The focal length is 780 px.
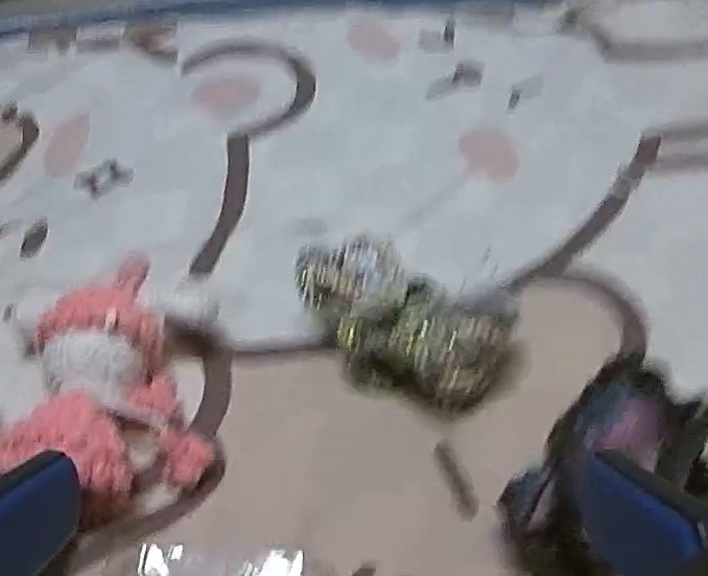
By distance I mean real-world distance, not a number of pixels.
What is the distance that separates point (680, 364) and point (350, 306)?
0.141 meters

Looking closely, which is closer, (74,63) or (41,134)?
(41,134)

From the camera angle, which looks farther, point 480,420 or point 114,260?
point 114,260

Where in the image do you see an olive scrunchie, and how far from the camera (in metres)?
[404, 324], 0.303 metres

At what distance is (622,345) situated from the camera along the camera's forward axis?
12.55 inches

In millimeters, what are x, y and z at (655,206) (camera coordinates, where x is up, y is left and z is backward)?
(40, -151, -370)

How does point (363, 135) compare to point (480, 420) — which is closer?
point (480, 420)

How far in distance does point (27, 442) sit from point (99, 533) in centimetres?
4.7

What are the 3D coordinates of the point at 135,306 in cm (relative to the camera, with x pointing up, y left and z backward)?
(-0.8, 9.1, -31.6)

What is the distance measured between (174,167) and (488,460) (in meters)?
0.246

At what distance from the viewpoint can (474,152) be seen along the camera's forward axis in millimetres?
414

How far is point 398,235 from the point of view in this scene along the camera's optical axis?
0.379 meters

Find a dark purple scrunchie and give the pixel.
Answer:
[623,429]

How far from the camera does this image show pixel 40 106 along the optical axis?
485 millimetres

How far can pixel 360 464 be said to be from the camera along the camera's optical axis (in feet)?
0.973

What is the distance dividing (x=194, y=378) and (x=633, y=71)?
315 mm

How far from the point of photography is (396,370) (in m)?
0.319

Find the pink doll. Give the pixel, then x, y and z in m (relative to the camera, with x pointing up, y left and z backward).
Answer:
[101, 387], at (-0.040, 0.099, -0.296)

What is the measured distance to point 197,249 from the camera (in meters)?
0.385

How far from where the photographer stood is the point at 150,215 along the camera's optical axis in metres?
0.405
